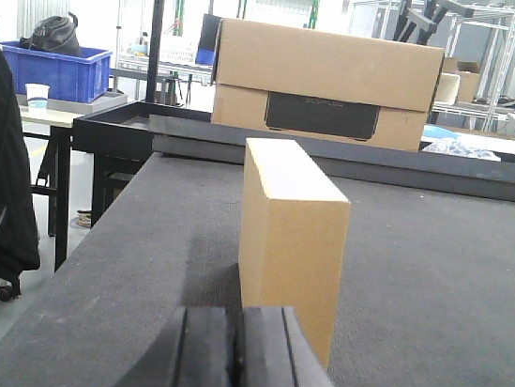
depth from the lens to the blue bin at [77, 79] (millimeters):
1602
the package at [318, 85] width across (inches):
8.5
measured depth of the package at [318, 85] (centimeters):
98.9
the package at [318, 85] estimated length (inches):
18.8
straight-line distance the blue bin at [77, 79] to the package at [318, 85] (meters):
0.961
